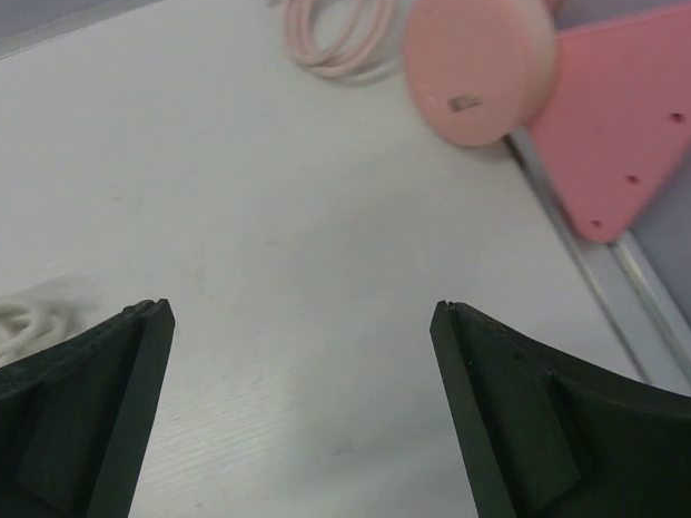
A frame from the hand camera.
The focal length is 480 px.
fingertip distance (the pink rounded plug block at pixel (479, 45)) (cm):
21.9
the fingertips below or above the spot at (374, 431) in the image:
above
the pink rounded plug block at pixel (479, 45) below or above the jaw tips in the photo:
above
